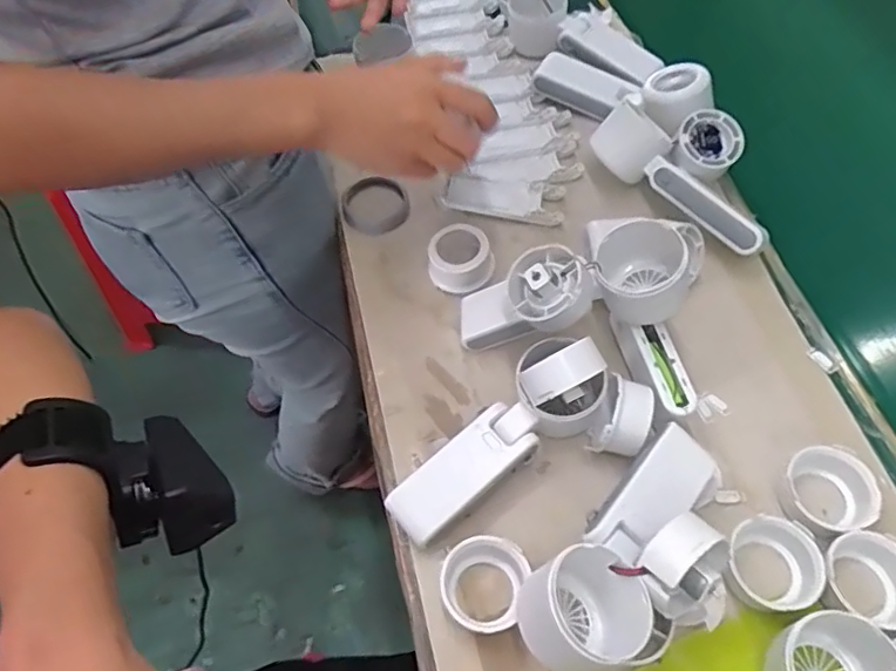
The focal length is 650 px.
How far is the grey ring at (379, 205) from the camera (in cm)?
56.7
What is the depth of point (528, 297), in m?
0.436
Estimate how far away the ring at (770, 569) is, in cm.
39.5
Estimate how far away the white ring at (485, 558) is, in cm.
39.7
